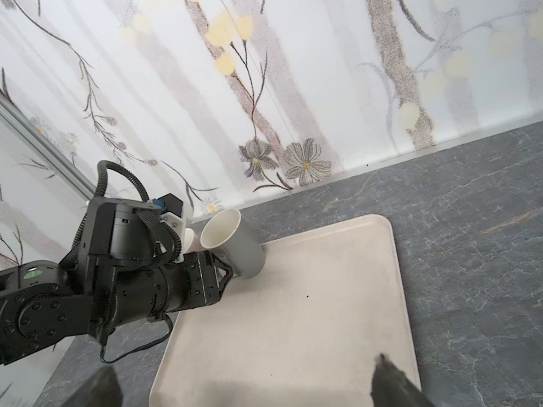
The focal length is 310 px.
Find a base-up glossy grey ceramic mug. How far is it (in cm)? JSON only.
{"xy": [231, 240], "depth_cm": 48.0}
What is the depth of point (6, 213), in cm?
71.9
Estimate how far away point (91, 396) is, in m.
0.084
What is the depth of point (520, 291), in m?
0.316
